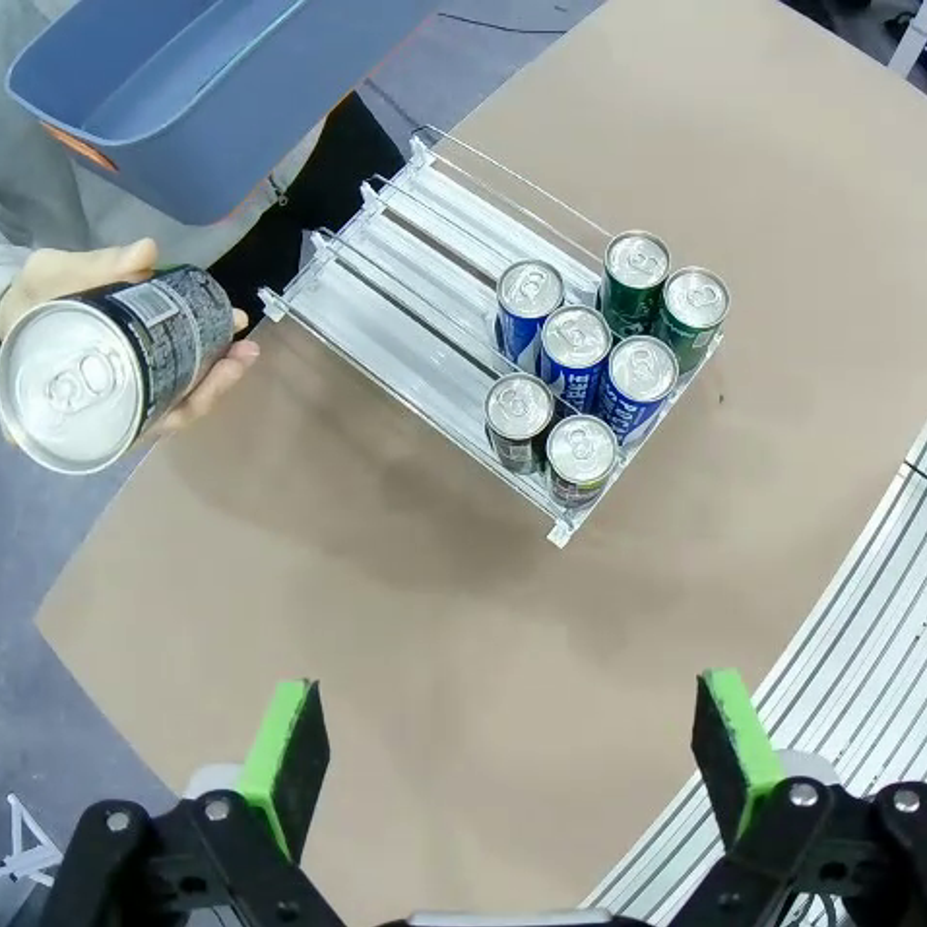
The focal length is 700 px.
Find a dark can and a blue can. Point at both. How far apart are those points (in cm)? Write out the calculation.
Dark can: at (635, 262), depth ~ 51.7 cm
Blue can: at (644, 369), depth ~ 49.6 cm
Offset across the image ~ 8.7 cm
Depth offset = 51.7 - 49.6 = 2.1 cm
Straight-line distance = sqrt(offset across the image**2 + depth offset**2) = sqrt(8.7**2 + 2.1**2) = 8.9 cm
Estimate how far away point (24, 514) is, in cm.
153.6
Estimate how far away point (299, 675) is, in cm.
59.4
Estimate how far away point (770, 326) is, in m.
0.652
